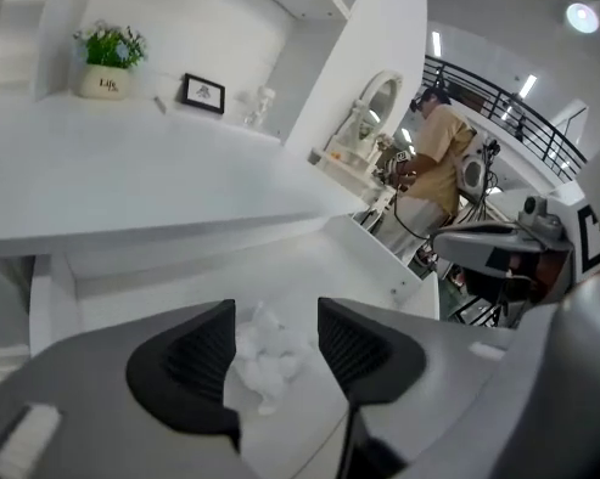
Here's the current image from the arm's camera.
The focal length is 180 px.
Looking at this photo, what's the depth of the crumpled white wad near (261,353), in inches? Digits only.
7.1
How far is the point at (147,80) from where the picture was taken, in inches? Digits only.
11.9
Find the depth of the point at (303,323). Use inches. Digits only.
10.2
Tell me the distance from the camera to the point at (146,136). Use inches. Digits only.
7.1
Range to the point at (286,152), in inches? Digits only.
20.7
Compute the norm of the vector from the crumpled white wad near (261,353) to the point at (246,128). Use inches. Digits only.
21.9
